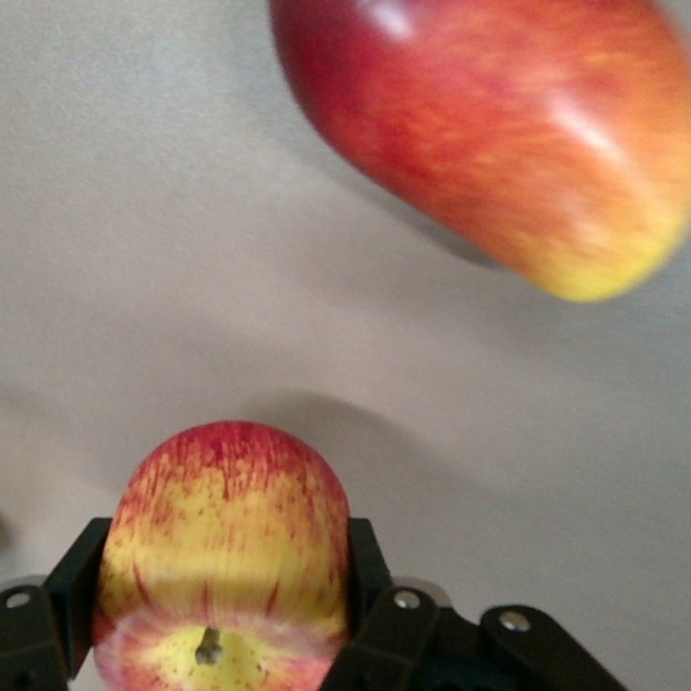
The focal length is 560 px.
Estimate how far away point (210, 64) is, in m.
0.174
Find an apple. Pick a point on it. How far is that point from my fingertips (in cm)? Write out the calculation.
Where the fingertips would meet: at (228, 562), depth ≈ 16.4 cm
Apple: at (225, 567), depth ≈ 12.6 cm
Forward = object depth - fingertip depth = 12.6 - 16.4 = -3.8 cm
Right of the fingertips ≈ 0.2 cm
Down from the fingertips ≈ -1.3 cm
Total distance = √(forward² + right² + down²) = √((-3.8)² + 0.2² + (-1.3)²) = 4.0 cm
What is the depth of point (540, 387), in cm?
18.3
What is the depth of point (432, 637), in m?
0.103
